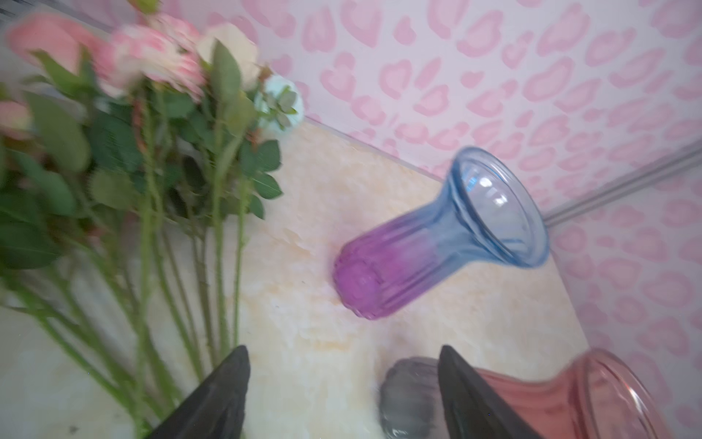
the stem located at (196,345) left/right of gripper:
left
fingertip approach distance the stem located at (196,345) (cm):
9.9
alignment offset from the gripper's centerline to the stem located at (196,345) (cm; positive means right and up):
[-14.3, -12.2]
